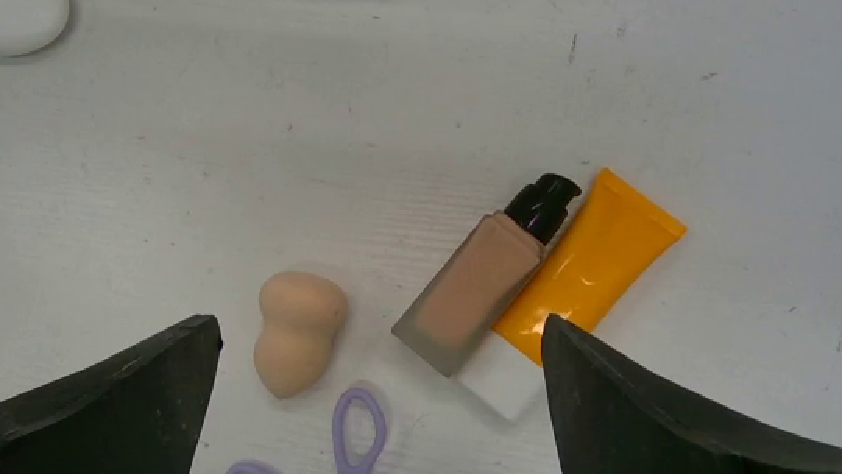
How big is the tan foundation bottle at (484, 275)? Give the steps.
True size ≈ 9.8 cm
Opposite edges: (420, 354), (565, 179)
Apparent size = √((565 - 420)² + (354 - 179)²) = 227 px
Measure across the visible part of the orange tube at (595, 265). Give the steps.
True size ≈ 8.7 cm
Opposite edges: (529, 356), (644, 199)
Apparent size = √((644 - 529)² + (356 - 199)²) = 195 px
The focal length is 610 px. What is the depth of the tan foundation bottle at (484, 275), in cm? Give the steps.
Distance from the camera = focal length × true size / apparent size = 610 × 9.8 / 227 = 26.3 cm
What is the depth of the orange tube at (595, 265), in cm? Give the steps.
Distance from the camera = focal length × true size / apparent size = 610 × 8.7 / 195 = 27.2 cm
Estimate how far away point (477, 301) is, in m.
0.255
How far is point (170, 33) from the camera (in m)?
0.311
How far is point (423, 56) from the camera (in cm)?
29.7
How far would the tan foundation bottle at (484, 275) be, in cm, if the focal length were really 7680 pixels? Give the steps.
Distance from the camera = focal length × true size / apparent size = 7680 × 9.8 / 227 = 331.6 cm
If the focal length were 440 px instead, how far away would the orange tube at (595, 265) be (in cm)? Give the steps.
Distance from the camera = focal length × true size / apparent size = 440 × 8.7 / 195 = 19.6 cm
